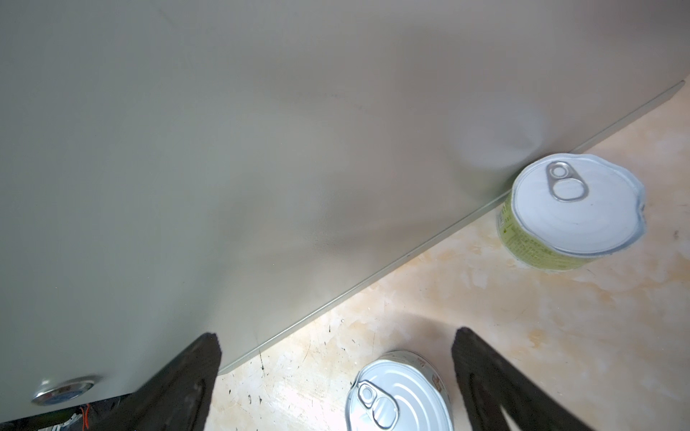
the silver-lidded can located at (399, 398) relative offset (hand frame) - Right: 2 in / down: 4 in / forward: 1 in
